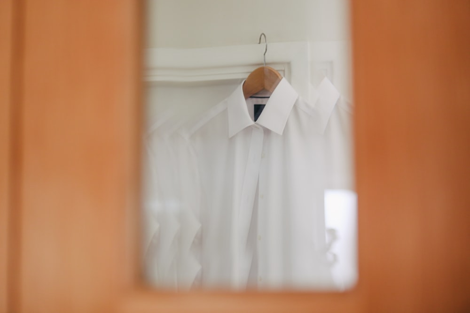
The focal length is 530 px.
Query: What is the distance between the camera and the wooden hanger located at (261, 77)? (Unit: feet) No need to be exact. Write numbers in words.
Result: Four feet.
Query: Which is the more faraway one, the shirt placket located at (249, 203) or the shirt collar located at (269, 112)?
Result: The shirt collar.
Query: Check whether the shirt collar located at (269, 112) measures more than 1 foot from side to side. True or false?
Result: False.
